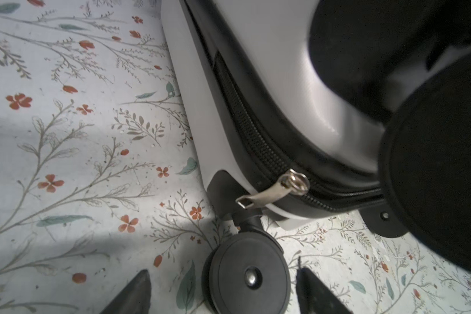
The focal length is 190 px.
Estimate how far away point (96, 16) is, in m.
0.260
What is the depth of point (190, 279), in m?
0.154
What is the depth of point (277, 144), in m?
0.094
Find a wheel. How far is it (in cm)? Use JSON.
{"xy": [246, 287], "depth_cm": 12.6}
